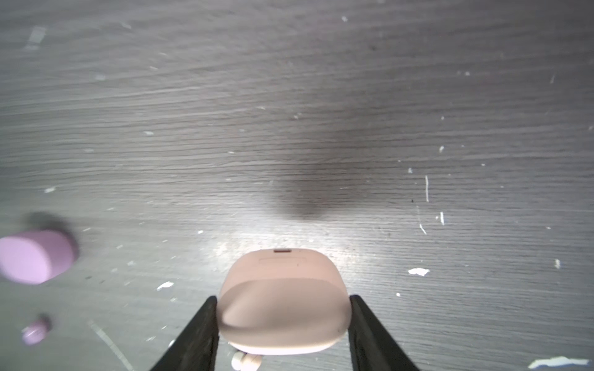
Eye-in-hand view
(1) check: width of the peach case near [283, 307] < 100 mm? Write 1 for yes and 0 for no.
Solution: 1
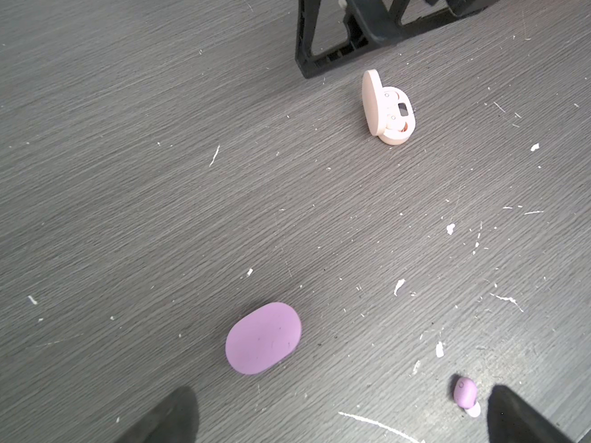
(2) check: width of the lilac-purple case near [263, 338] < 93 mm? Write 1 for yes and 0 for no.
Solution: 1
